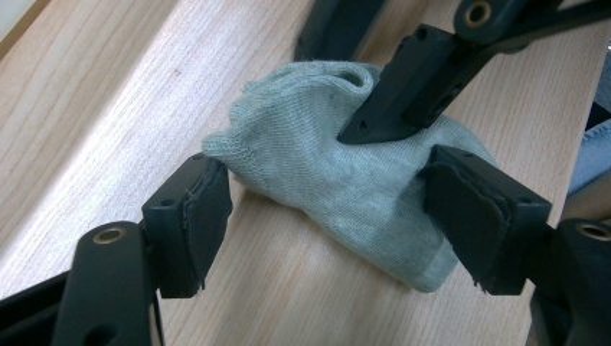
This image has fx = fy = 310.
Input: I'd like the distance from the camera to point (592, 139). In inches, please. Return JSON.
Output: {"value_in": 7.9}
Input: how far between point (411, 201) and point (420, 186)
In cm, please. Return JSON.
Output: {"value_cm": 0.5}
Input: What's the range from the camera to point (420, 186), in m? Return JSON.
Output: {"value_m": 0.091}
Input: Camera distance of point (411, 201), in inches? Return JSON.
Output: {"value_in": 3.6}
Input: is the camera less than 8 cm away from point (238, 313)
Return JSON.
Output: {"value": false}
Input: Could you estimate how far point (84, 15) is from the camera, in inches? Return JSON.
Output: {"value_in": 4.9}
